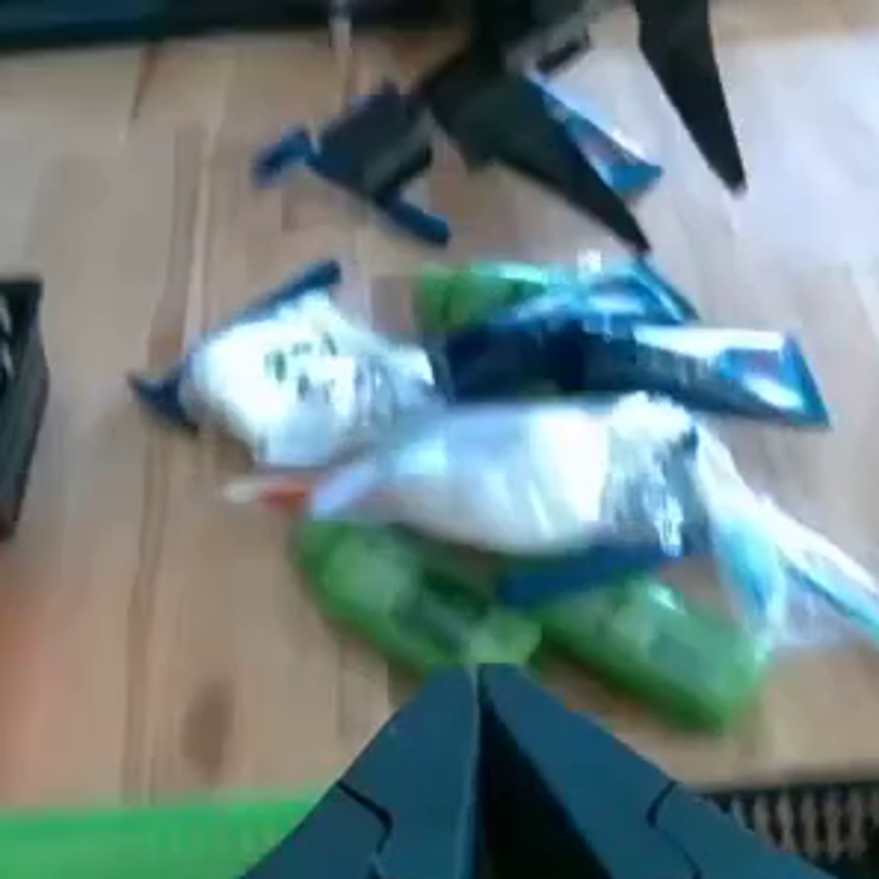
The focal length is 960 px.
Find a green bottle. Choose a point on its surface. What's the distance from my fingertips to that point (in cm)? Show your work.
Where the fingertips would meet: at (489, 696), depth ≈ 10.9 cm
Green bottle: at (398, 590), depth ≈ 33.7 cm
Ahead = object depth - fingertip depth = 33.7 - 10.9 = 22.8 cm
Right of the fingertips ≈ -1.0 cm
Down from the fingertips ≈ 0.2 cm
Distance = sqrt(ahead^2 + right^2 + down^2) = sqrt(22.8^2 + (-1.0)^2 + 0.2^2) = 22.8 cm
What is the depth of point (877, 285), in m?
0.434
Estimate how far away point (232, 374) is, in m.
0.382
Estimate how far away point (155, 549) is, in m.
0.381
